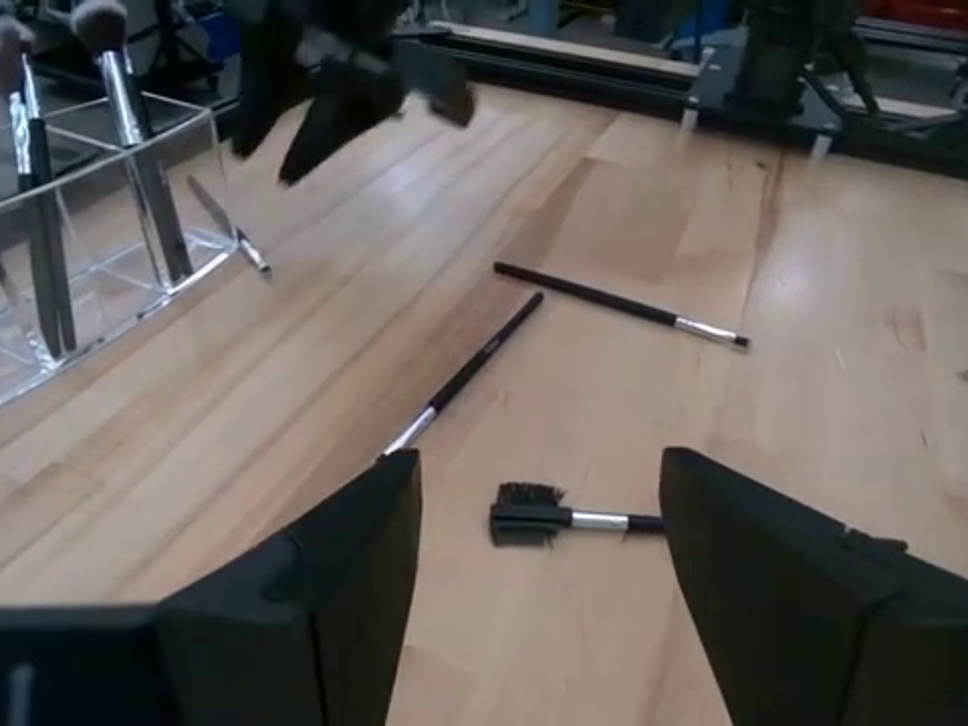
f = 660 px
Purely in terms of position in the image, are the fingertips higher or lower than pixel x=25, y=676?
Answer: higher
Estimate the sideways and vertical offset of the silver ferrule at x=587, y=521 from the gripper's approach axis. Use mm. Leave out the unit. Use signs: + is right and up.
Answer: [+26, -79]
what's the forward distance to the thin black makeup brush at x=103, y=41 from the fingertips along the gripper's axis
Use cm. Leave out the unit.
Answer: 25.2
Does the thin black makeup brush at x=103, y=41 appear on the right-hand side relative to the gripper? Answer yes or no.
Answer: no
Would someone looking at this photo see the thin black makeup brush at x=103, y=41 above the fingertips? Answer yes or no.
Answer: yes
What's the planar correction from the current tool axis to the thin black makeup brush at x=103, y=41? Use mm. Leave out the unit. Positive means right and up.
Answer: [-197, +98]
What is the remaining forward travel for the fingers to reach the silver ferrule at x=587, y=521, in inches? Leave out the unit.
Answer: 4.4
